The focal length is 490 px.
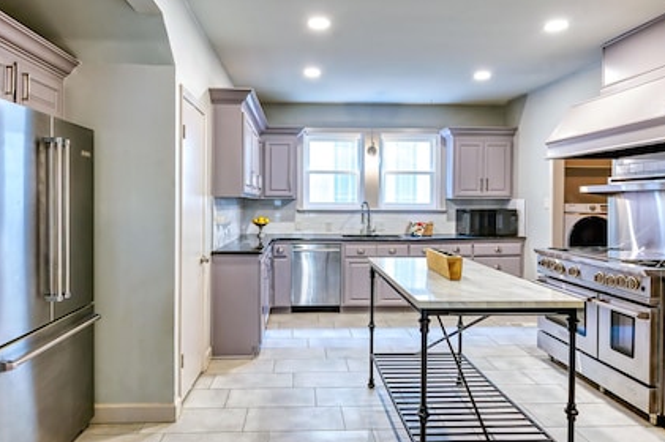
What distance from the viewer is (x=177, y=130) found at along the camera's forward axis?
292cm

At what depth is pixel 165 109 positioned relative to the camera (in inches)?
113

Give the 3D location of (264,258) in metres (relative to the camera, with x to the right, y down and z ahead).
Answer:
(-0.63, 0.34, 4.56)

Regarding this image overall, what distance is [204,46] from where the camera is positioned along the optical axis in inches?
148

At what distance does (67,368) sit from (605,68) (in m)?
4.32

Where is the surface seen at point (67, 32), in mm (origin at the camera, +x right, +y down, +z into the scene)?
(-1460, -1041, 2660)

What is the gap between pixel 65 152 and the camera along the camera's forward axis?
7.83ft

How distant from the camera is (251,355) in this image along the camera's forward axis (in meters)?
4.12

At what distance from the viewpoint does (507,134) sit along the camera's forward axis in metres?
6.20

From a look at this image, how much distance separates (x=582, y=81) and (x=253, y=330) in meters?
3.89

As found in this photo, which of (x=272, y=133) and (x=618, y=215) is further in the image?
(x=272, y=133)

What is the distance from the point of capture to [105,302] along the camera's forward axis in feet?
9.49

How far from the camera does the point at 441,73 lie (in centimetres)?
486

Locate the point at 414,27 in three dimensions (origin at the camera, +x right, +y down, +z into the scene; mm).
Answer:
(613, -1445, 3588)

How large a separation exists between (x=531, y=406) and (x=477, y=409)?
2.07 ft

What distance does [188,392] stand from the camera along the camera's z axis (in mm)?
3330

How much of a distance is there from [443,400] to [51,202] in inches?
96.0

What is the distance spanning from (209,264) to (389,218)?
3126 millimetres

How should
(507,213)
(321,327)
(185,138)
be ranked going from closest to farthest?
(185,138)
(321,327)
(507,213)

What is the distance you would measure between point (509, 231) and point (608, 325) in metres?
3.02

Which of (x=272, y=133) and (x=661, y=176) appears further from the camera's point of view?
(x=272, y=133)

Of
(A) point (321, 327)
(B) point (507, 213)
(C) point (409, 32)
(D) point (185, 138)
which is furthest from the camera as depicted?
(B) point (507, 213)

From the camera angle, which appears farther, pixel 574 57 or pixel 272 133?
pixel 272 133
